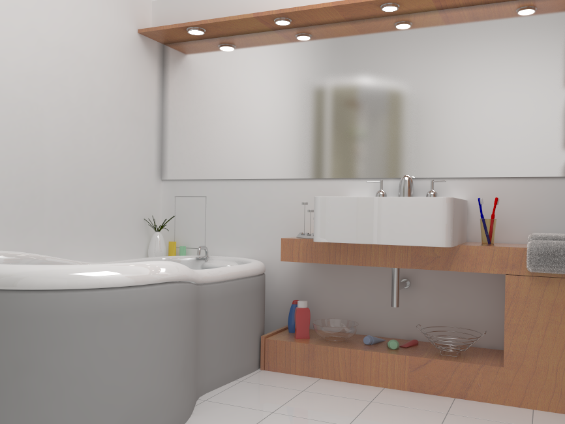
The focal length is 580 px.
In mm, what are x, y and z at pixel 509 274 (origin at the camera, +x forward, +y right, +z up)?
(2578, 1012, -277)

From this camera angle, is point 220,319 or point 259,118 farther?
point 259,118

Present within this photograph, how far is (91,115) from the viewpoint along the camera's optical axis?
3.21 meters

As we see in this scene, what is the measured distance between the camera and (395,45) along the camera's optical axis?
315 centimetres

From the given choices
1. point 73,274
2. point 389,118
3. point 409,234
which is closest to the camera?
point 73,274

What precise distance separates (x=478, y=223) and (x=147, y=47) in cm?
226

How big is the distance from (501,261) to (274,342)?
122cm

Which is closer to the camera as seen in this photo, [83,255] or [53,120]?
[53,120]

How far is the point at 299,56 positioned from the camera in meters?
3.39

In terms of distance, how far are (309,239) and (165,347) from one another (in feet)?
3.56

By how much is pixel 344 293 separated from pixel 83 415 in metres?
1.71

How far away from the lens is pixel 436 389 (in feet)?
8.88

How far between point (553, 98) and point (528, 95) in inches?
4.6

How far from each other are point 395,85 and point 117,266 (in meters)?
1.87

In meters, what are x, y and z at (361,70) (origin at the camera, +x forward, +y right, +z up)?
(3.23, 0.44, 0.79)

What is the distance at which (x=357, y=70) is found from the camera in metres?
3.25

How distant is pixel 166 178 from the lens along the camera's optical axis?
3780mm

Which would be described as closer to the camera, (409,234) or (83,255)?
(409,234)

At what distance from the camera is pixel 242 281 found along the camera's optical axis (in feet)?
9.63

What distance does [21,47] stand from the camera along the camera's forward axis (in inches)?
110

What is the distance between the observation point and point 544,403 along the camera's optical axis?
2.51 metres

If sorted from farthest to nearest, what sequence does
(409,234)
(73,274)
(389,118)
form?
(389,118) → (409,234) → (73,274)

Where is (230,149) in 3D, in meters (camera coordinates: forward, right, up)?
(3.58, -0.32, 0.38)
